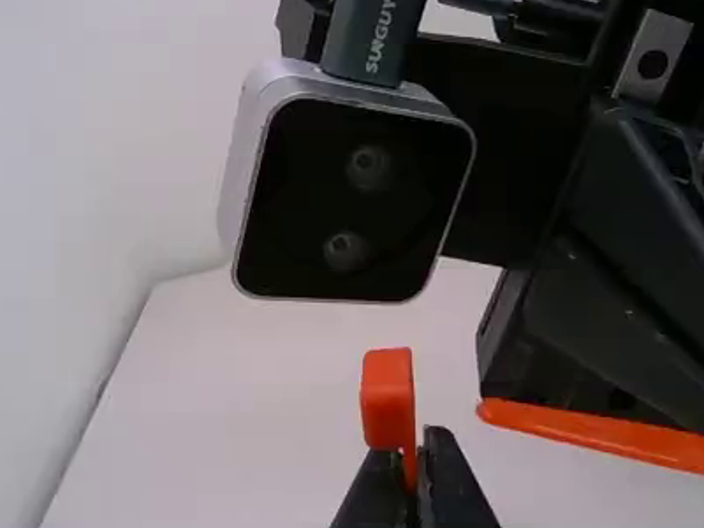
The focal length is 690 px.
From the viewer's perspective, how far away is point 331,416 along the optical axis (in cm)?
67.2

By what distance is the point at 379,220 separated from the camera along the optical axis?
12.6 cm

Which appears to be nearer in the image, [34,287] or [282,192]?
[282,192]

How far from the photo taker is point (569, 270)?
0.124 meters

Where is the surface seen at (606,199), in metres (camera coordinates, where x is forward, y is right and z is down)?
(0.116, 0.044, -0.011)

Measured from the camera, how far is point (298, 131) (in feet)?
0.376

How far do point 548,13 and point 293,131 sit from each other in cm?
6.8

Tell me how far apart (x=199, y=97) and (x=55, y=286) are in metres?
0.304

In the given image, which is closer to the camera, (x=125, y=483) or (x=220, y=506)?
(x=220, y=506)

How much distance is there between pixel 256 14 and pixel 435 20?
24.0 centimetres

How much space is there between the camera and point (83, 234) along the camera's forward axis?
2.950ft

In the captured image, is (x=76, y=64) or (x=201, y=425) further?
(x=76, y=64)

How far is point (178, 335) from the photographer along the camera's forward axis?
0.899 m

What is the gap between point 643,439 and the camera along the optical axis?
0.085 m

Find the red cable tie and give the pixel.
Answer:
(388,395)

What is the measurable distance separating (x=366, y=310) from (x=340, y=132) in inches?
28.05

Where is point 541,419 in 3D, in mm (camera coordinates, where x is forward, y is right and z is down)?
(93, 26, 21)

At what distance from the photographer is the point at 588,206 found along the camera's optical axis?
121 millimetres
